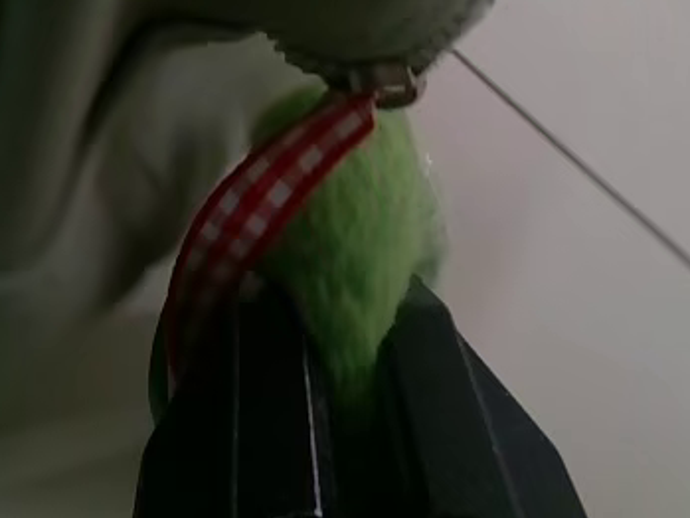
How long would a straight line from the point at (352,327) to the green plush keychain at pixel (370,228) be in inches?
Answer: roughly 0.4 inches
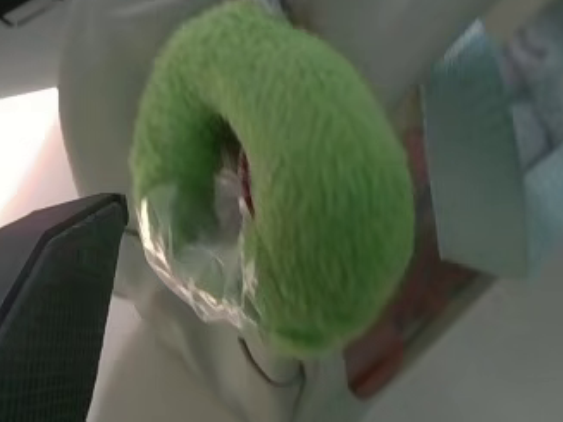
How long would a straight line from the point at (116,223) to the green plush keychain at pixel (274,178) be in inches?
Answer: roughly 0.9 inches
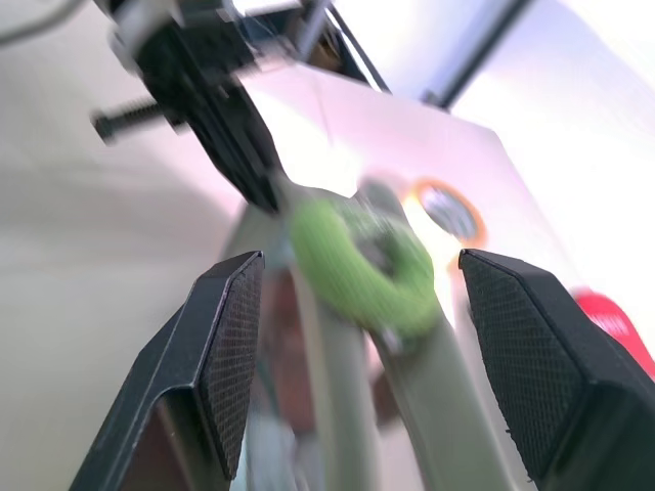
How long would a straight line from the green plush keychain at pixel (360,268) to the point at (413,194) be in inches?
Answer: roughly 14.0 inches
